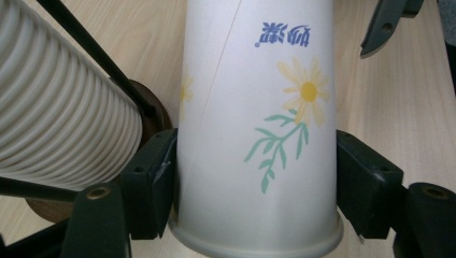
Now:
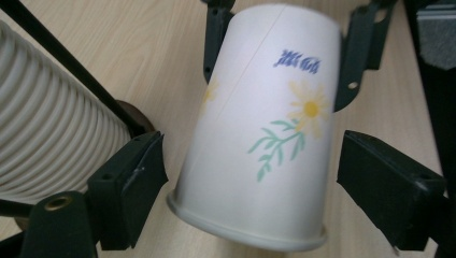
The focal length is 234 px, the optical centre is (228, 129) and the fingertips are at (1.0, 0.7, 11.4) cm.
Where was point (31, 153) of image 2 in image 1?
[44, 131]
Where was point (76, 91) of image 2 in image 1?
[86, 68]
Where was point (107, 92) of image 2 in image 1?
[118, 69]
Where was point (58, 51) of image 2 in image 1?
[67, 20]
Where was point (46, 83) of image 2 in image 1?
[55, 57]
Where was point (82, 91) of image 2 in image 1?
[92, 68]
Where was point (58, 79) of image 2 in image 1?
[67, 52]
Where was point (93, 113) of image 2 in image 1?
[103, 92]
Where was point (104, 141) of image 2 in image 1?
[116, 121]
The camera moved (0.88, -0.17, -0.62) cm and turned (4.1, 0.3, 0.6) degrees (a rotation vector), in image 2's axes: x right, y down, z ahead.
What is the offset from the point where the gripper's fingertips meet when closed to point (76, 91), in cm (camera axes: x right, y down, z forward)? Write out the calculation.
In image 1: (86, 68)
Lens distortion: small
Corrected for the turn = (86, 68) rotated by (-4.1, -0.3, -0.6) degrees = (86, 87)
Disparity in x = 86 - 76 = 10 px
Pixels from centre = 86 - 228 = -142 px
Depth = (focal length × move right - pixels from centre × move ahead) / disparity = (234 × 0.88 - (-142) × (-0.62)) / 10 = (205.92 - 88.04) / 10 = 117.88 / 10 = 11.8 cm
Right of the camera = (x - centre x) × depth / focal length = (76 - 228) × 11.8 / 234 = -7.7 cm
Down from the camera = (y - centre y) × depth / focal length = (91 - 129) × 11.8 / 234 = -1.9 cm
Offset = (right, down, depth) - fingertips = (-7.7, -1.9, 11.8) - (1.0, 0.7, 11.4) = (-8.7, -2.6, 0.4) cm
Would closing now pinch that exact spot? no
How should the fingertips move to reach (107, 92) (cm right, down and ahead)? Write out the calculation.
In image 1: (118, 69)
Lens distortion: small
Corrected for the turn = (118, 69) rotated by (-4.1, -0.3, -0.6) degrees = (118, 88)
Disparity in x = 118 - 107 = 11 px
Pixels from centre = 118 - 228 = -110 px
Depth = (focal length × move right - pixels from centre × move ahead) / disparity = (234 × 0.88 - (-110) × (-0.62)) / 11 = (205.92 - 68.2) / 11 = 137.72 / 11 = 12.5 cm
Right of the camera = (x - centre x) × depth / focal length = (107 - 228) × 12.5 / 234 = -6.5 cm
Down from the camera = (y - centre y) × depth / focal length = (92 - 129) × 12.5 / 234 = -2.0 cm
Offset = (right, down, depth) - fingertips = (-6.5, -2.0, 12.5) - (1.0, 0.7, 11.4) = (-7.5, -2.7, 1.1) cm
Would closing now pinch that exact spot? no
